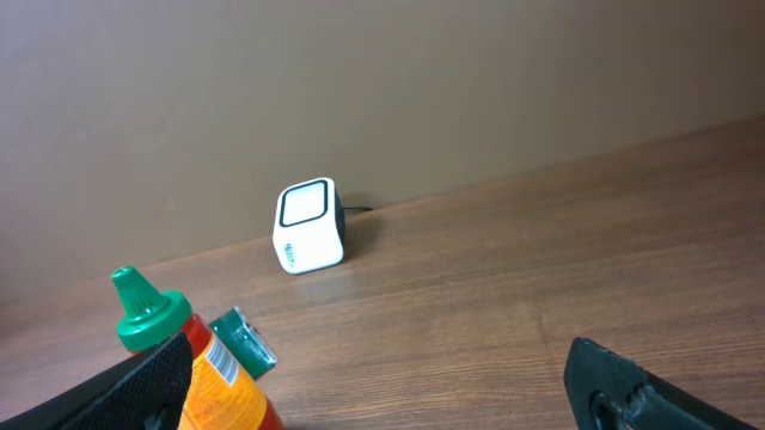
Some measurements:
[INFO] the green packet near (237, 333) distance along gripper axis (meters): 0.27
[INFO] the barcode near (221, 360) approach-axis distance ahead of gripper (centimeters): 12
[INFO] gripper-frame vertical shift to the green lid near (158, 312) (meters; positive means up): -0.07
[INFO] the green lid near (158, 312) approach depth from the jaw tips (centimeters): 10
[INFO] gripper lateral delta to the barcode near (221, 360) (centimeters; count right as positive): -10
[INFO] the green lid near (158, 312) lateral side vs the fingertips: left
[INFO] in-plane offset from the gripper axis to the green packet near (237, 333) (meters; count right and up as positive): (-0.16, -0.23)
